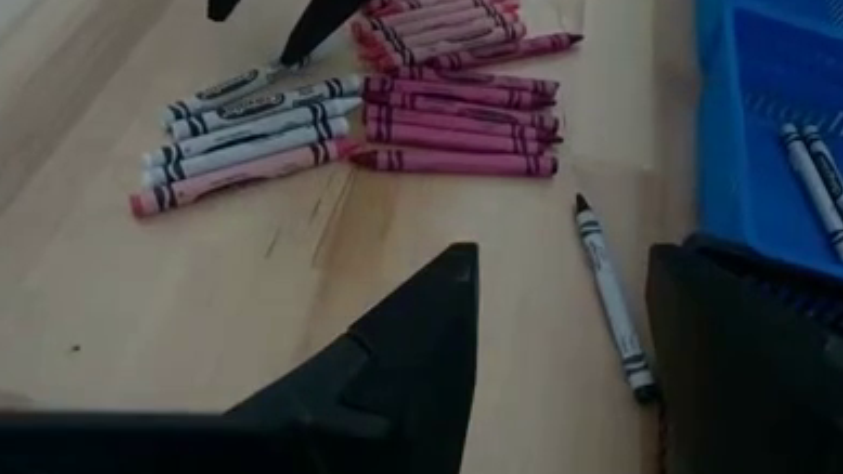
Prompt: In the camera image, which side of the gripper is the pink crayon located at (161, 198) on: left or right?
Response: left

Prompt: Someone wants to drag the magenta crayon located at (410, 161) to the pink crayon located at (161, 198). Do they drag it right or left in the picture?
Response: left

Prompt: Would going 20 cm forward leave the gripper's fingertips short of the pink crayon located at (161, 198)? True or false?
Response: false

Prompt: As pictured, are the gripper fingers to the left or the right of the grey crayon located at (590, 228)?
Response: left

